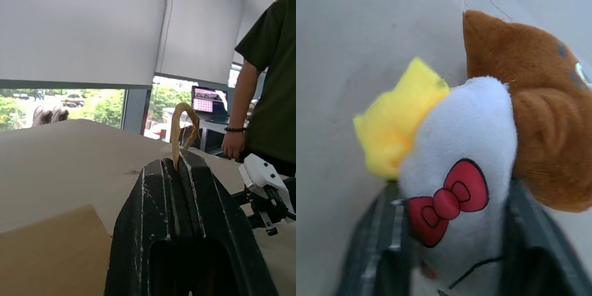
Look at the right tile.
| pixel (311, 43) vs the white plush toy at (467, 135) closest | white plush toy at (467, 135) |
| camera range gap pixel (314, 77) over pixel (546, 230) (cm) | 5 |
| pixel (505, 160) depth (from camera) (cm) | 7 |
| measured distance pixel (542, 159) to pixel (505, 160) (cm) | 2 |
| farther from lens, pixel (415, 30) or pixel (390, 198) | pixel (415, 30) |
